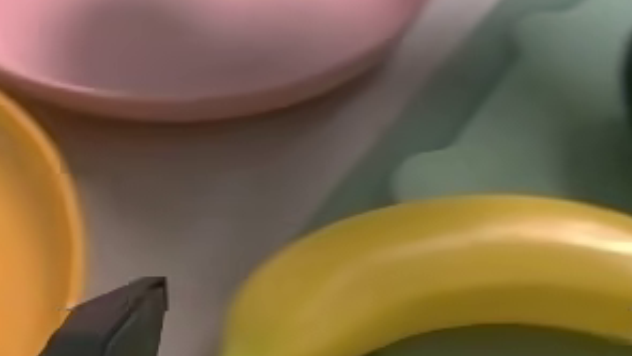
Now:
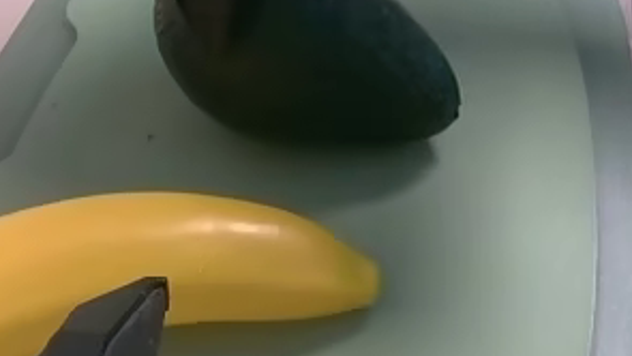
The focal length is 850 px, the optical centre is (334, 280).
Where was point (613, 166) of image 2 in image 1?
out of view
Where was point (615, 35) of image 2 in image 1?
out of view
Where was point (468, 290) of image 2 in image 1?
out of view
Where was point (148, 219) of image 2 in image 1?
[599, 230]
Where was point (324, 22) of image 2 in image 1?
out of view
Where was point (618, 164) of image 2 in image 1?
out of view
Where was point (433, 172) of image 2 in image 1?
out of view
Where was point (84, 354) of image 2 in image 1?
on the gripper
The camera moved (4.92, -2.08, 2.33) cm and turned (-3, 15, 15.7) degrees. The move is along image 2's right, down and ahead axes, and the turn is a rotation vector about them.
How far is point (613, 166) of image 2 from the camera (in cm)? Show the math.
In image 1: out of view, so can't triangulate
Depth ≈ 27.6 cm
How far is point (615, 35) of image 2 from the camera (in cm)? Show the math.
In image 1: out of view, so can't triangulate
Depth ≈ 32.1 cm
